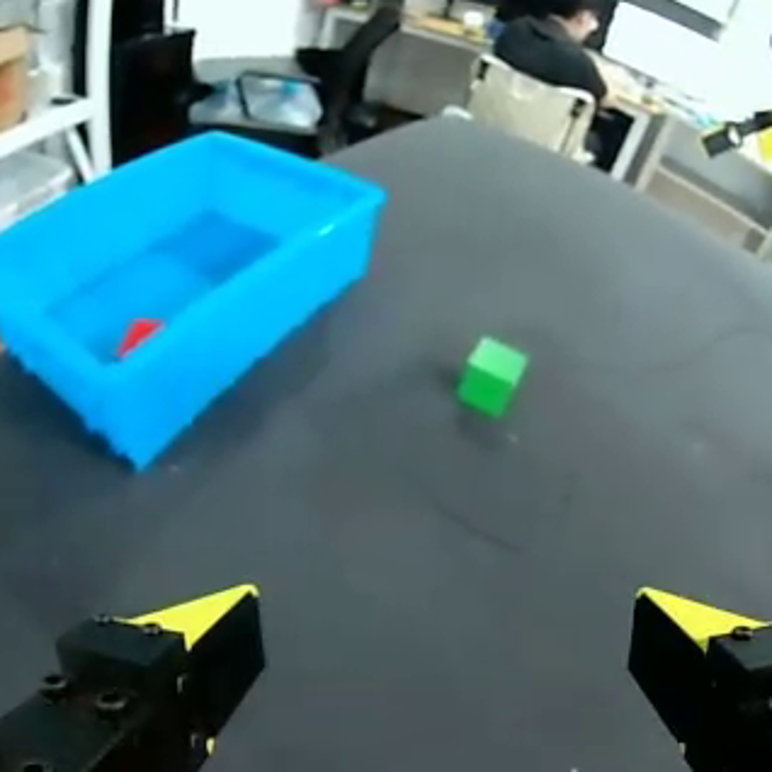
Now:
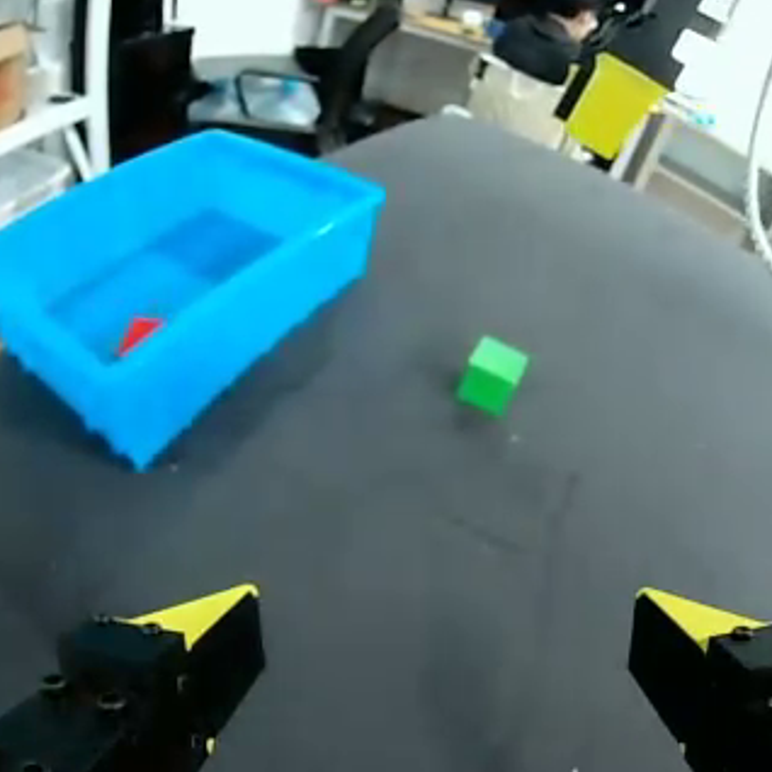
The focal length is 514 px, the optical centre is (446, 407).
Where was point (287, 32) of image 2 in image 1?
[289, 34]
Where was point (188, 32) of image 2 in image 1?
[189, 34]
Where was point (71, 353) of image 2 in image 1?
[72, 354]
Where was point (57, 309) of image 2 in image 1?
[57, 311]
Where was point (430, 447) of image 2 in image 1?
[430, 448]
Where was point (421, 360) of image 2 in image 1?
[420, 361]
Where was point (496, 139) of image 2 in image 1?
[497, 140]
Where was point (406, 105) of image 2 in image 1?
[407, 106]
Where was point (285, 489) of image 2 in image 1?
[285, 489]
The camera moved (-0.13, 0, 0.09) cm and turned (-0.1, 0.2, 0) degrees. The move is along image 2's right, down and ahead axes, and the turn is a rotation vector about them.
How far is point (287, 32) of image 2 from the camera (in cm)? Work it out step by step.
Match in image 1: (289, 34)
Lens distortion: too large to triangulate
Depth by eye ~ 196.9 cm
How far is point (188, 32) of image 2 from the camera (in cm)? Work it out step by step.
Match in image 1: (189, 34)
Lens distortion: too large to triangulate
Depth by eye ~ 114.6 cm
